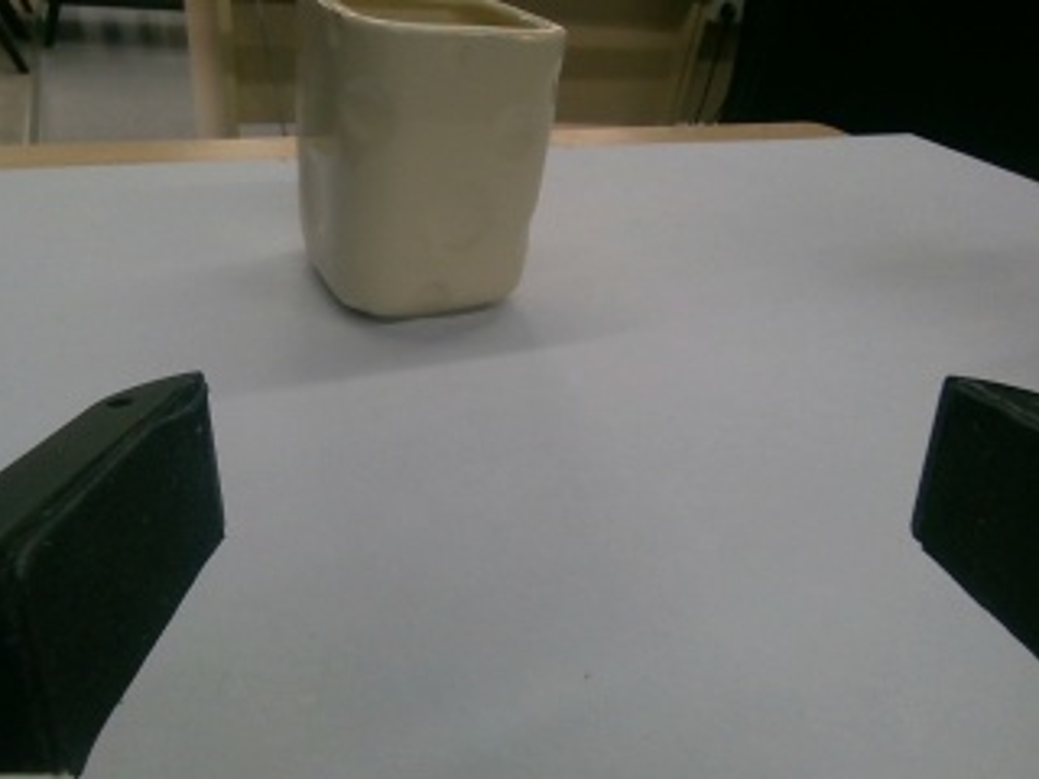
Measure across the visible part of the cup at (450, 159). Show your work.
Real span ≈ 9.3 cm
Opposite edges: (300, 159), (543, 159)
Apparent span = 543 - 300 = 243 px
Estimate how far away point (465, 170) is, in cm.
24.6
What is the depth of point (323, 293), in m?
0.295
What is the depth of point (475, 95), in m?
0.232
